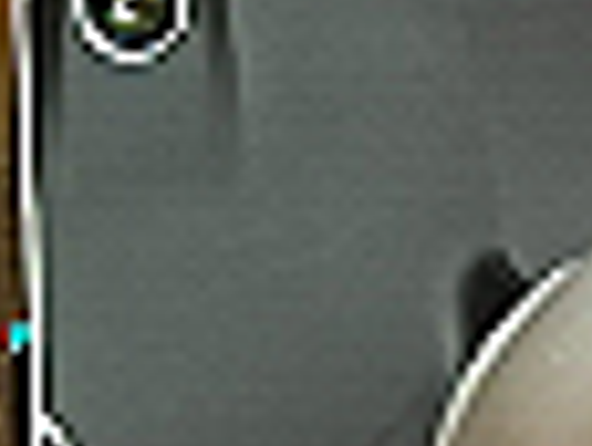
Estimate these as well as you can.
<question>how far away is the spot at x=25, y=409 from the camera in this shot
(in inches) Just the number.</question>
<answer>15.6</answer>
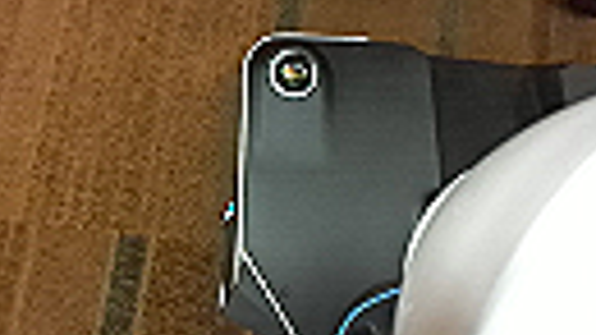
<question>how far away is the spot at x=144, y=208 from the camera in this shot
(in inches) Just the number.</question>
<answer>27.2</answer>
